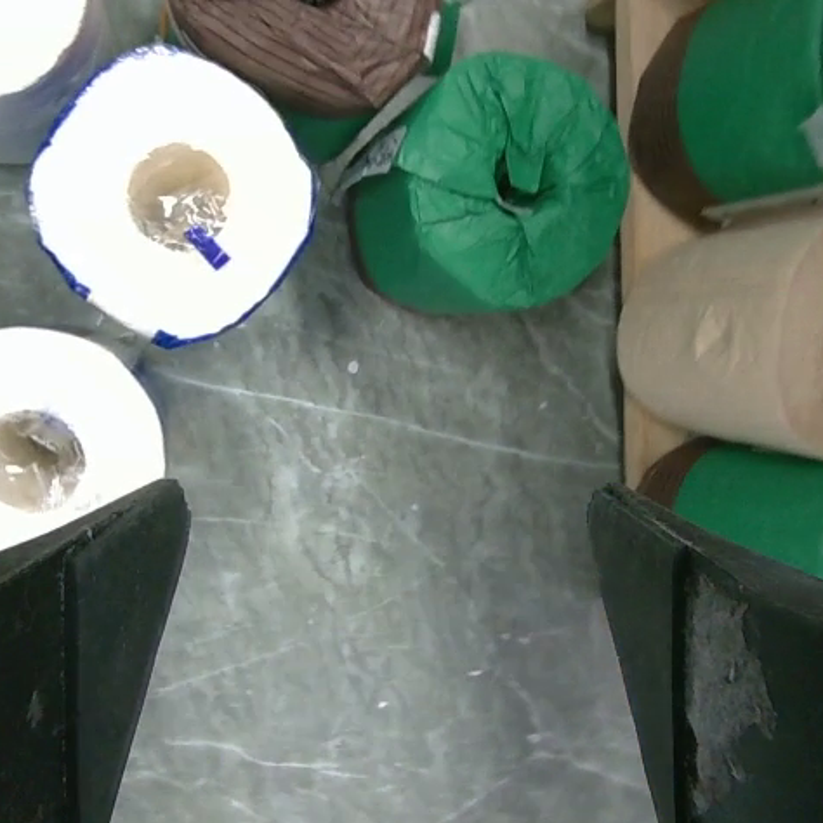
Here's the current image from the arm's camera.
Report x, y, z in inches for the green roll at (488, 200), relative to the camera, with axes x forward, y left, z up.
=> (11.8, -1.3, 3.7)
